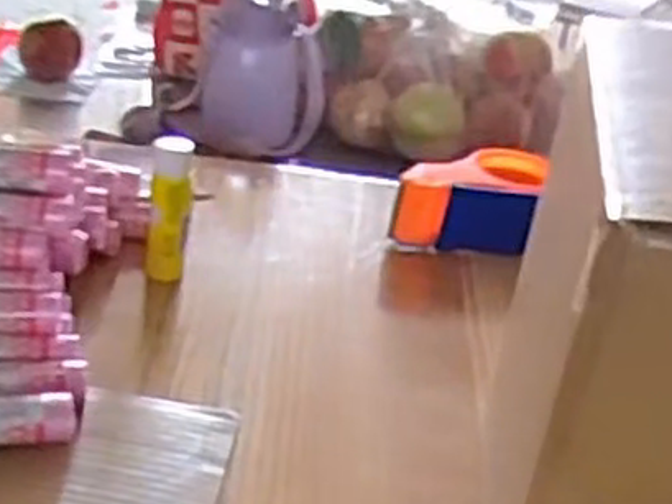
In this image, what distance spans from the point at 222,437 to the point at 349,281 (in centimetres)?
25.6

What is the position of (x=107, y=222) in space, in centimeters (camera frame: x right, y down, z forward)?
(-17.2, -2.3, 83.8)

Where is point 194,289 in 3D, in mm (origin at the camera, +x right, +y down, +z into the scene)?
(-105, 28, 830)

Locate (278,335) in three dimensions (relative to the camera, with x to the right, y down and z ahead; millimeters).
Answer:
(-42, 61, 821)

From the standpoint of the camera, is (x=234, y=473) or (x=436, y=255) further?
(x=436, y=255)

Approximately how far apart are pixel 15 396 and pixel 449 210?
412 mm

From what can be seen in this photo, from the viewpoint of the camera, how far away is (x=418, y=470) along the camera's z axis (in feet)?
2.24

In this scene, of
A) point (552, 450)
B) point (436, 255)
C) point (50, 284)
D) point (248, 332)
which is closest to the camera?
point (552, 450)

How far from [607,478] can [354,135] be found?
880mm

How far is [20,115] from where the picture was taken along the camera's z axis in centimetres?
131.3

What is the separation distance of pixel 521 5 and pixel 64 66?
1.986 ft

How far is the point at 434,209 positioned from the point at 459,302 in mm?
79

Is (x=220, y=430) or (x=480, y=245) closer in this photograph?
(x=220, y=430)

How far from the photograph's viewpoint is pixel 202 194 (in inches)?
38.71

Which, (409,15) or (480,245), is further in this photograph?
(409,15)

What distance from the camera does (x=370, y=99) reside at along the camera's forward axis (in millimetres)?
1268

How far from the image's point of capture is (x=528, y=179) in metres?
0.96

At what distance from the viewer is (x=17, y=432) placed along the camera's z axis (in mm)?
617

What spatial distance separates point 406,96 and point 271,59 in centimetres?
15.1

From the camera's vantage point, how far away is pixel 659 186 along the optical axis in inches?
16.64

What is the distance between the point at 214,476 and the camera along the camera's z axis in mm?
636

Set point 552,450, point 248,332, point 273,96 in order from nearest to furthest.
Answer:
point 552,450
point 248,332
point 273,96

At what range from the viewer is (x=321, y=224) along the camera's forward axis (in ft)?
3.43
